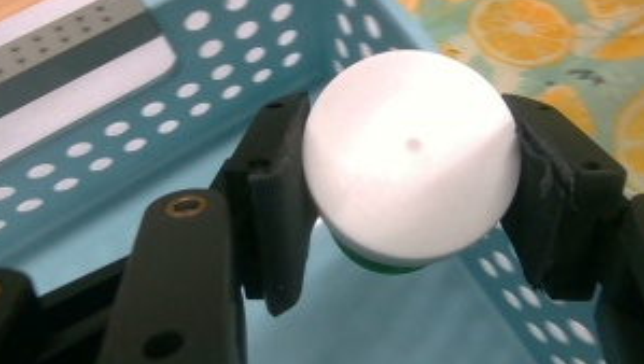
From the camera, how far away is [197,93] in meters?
0.191

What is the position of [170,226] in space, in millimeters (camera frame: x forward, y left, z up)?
(74, 23, -7)

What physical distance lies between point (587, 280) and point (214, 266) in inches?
2.49

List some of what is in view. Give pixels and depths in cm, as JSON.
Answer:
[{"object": "white round-capped bottle", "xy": [410, 170], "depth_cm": 7.9}, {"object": "blue perforated basket", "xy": [240, 37], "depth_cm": 17.6}]

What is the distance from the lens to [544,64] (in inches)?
8.57

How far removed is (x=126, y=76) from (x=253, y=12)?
4.9 centimetres

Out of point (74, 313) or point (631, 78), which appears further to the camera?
point (631, 78)

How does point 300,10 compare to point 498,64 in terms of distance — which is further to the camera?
point 498,64

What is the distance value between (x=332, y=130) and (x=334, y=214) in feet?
0.050

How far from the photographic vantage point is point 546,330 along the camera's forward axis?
0.162m

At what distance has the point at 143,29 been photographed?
0.149 metres

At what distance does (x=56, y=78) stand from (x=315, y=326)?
12.6 centimetres

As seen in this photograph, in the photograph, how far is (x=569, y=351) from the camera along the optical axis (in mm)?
155

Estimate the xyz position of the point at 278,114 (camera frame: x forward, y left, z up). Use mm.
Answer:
(97, 8, 14)

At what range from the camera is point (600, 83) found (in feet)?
0.566

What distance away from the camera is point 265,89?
214 millimetres

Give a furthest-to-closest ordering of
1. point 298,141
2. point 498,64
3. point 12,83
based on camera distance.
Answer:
point 498,64
point 12,83
point 298,141

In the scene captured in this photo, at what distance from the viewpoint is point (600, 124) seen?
0.564ft
